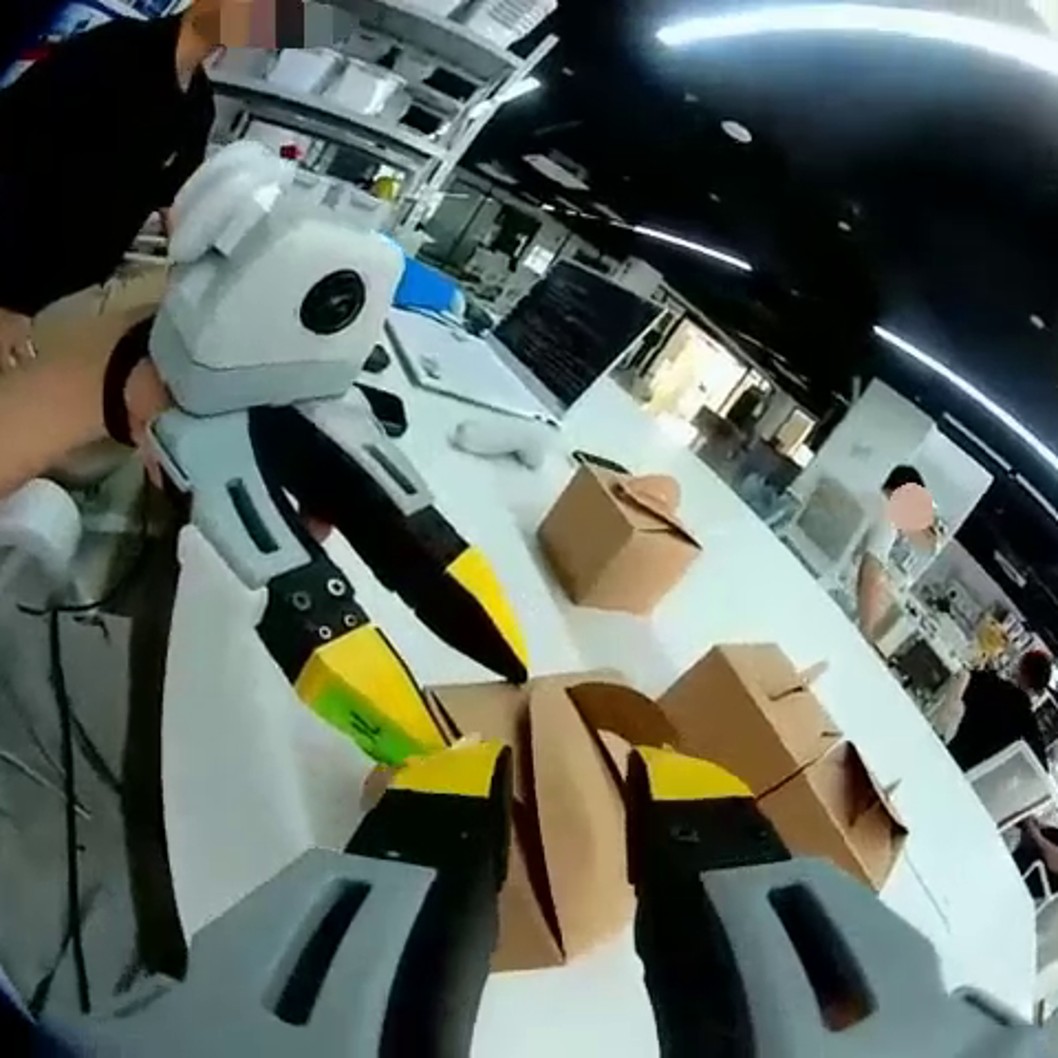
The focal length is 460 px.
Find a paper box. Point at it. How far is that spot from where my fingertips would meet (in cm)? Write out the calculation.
Where the fingertips would meet: at (608, 720), depth ~ 12.8 cm
Paper box: at (618, 549), depth ~ 34.8 cm
Forward = object depth - fingertip depth = 34.8 - 12.8 = 22.0 cm
Right of the fingertips ~ 2.5 cm
Down from the fingertips ~ -4.2 cm
Straight-line distance = sqrt(forward**2 + right**2 + down**2) = sqrt(22.0**2 + 2.5**2 + (-4.2)**2) = 22.5 cm
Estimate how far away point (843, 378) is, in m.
4.53
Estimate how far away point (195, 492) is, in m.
0.10
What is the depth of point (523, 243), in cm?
474.6
